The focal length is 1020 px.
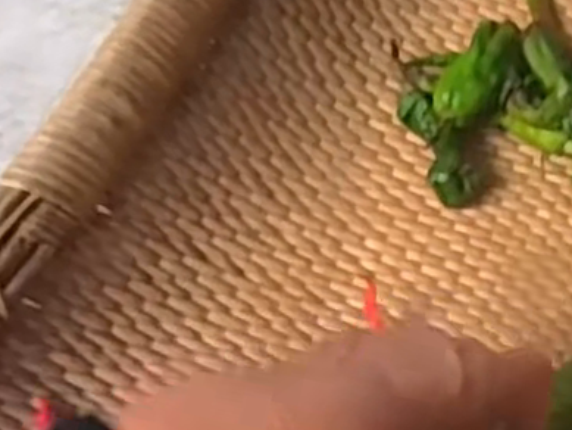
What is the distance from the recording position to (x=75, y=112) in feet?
1.629

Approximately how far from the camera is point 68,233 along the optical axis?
491 mm

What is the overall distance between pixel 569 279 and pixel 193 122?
211 mm

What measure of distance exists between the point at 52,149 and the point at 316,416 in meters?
0.229

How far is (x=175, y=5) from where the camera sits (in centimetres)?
52.9

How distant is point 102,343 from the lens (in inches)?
19.27

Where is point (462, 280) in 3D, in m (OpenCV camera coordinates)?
(0.092, 0.034, 0.528)

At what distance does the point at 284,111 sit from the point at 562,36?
0.182 meters

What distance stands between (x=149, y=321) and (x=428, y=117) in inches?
7.30

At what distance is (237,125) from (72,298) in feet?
0.414

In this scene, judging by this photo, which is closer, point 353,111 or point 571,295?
point 571,295

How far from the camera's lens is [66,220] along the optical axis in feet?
1.609

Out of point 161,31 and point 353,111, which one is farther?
point 353,111

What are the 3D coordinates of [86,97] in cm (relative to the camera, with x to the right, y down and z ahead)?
(-9.1, -5.5, 49.9)

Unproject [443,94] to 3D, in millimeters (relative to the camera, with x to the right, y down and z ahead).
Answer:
(85, -65, 546)

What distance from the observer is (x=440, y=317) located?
0.515m

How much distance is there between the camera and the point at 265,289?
1.727 ft

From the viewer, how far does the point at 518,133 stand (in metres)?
0.558

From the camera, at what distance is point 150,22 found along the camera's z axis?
521 millimetres
